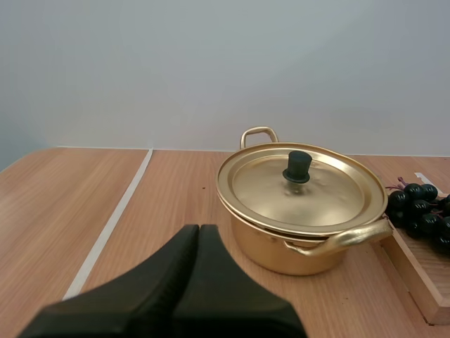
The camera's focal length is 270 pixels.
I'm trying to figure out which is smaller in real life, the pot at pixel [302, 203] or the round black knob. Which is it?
the round black knob
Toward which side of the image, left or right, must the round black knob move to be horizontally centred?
left
